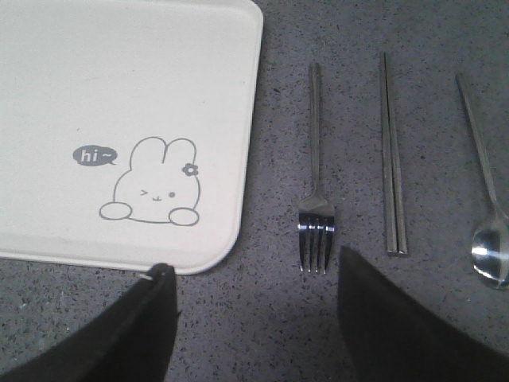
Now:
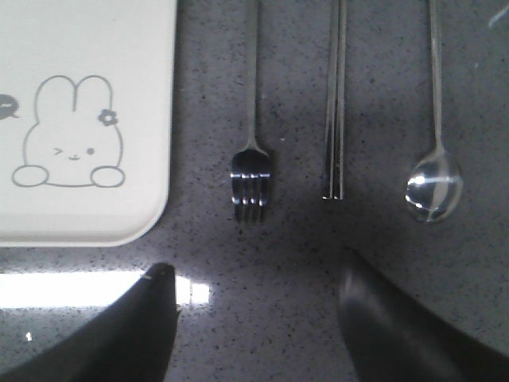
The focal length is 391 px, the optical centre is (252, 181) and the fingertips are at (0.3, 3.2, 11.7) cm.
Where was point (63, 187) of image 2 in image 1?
[143, 222]
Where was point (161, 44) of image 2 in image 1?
[240, 120]
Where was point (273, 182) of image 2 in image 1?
[337, 235]
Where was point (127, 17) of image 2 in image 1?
[214, 100]
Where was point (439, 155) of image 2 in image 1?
[499, 220]
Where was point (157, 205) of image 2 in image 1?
[226, 243]
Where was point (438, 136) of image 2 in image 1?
[495, 202]
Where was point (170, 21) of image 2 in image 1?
[248, 104]
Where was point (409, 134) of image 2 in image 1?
[464, 203]
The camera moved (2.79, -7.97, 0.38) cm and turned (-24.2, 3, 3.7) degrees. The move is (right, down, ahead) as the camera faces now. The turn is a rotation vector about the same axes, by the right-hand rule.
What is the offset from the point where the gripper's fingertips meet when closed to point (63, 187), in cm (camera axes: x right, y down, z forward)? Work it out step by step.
In image 1: (143, 222)
Lens distortion: small
Corrected for the turn = (143, 222) rotated by (24.2, -3, -3.7) degrees = (113, 60)
Shift in y = 60 − 187 = -127 px
Pixels from centre = 60 − 181 = -121 px
Depth = (focal length × move down − pixels from centre × move ahead) / shift = (391 × (-7.97) − (-121) × 0.38) / (-127) = (-3116.27 − (-45.98)) / (-127) = -3070.29 / (-127) = 24.2 cm
Right of the camera = (x − centre x) × depth / focal length = (63 − 252) × 24.2 / 391 = -11.7 cm
Down from the camera = (y − centre y) × depth / focal length = (187 − 181) × 24.2 / 391 = 0.4 cm
From the fingertips = (right, down, depth) − fingertips = (-11.7, 0.4, 24.2) − (0.3, 3.2, 11.7) = (-12.0, -2.8, 12.5) cm
Would closing now pinch that exact spot? no
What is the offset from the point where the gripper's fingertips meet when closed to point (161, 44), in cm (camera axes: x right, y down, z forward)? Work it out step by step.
In image 1: (240, 120)
Lens distortion: small
Corrected for the turn = (240, 120) rotated by (24.2, -3, -3.7) degrees = (204, -72)
Shift in y = -72 − 44 = -116 px
Pixels from centre = -72 − 181 = -253 px
Depth = (focal length × move down − pixels from centre × move ahead) / shift = (391 × (-7.97) − (-253) × 0.38) / (-116) = (-3116.27 − (-96.14)) / (-116) = -3020.13 / (-116) = 26.0 cm
Right of the camera = (x − centre x) × depth / focal length = (161 − 252) × 26.0 / 391 = -6.1 cm
Down from the camera = (y − centre y) × depth / focal length = (44 − 181) × 26.0 / 391 = -9.1 cm
From the fingertips = (right, down, depth) − fingertips = (-6.1, -9.1, 26.0) − (0.3, 3.2, 11.7) = (-6.4, -12.3, 14.3) cm
Would closing now pinch that exact spot? no
